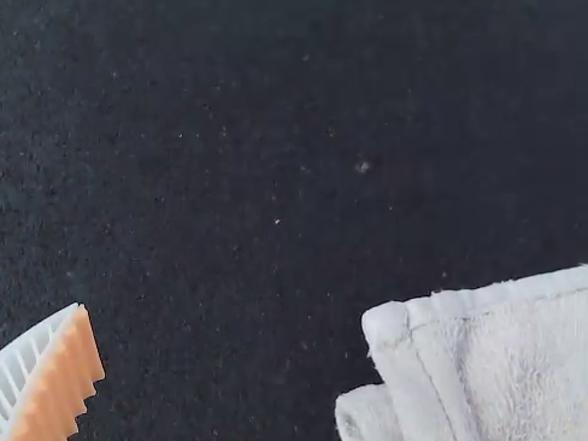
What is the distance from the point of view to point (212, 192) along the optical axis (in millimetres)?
222

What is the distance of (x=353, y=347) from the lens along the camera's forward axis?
0.209 metres

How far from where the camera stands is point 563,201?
0.232 metres

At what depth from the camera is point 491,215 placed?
22.8 centimetres

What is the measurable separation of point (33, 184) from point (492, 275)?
0.164m

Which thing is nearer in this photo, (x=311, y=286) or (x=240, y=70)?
(x=311, y=286)

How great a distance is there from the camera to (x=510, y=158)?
9.27 inches

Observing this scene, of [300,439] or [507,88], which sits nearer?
[300,439]

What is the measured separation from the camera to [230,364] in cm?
20.4

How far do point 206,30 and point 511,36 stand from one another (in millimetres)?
124

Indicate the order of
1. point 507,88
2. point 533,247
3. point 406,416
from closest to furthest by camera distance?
point 406,416, point 533,247, point 507,88

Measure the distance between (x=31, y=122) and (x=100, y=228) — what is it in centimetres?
5.1

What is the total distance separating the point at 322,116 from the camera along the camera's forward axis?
234 millimetres

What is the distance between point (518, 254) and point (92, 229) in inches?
5.81

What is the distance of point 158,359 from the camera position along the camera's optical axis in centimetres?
20.2

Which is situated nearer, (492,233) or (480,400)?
(480,400)

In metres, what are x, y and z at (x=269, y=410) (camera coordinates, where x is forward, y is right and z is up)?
(0.200, -0.008, -0.059)

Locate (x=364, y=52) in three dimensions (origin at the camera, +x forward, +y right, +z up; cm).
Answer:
(24.5, 2.6, 6.4)

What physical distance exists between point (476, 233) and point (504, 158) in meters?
0.033

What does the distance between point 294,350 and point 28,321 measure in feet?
0.296

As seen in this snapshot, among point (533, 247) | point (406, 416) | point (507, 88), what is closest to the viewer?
point (406, 416)

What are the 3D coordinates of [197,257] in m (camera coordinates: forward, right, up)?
(0.214, -0.032, -0.012)

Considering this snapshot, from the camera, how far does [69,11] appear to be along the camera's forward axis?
241 mm
